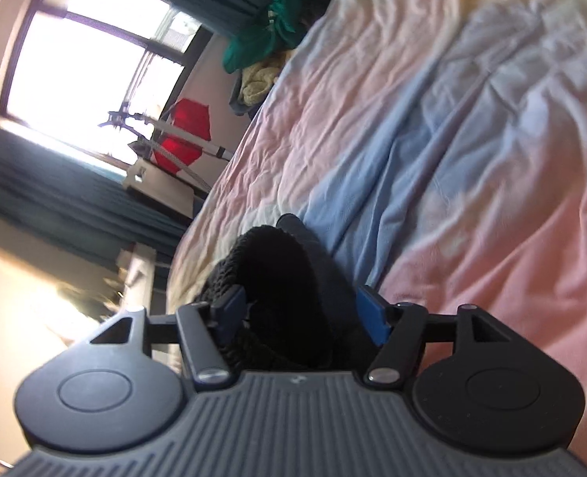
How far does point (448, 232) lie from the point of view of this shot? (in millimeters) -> Approx. 199 mm
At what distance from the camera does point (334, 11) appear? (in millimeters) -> Approx. 489 mm
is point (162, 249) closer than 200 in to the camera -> Yes
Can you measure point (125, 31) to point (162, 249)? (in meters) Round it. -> Approx. 1.64 m
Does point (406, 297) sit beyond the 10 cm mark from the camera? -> Yes
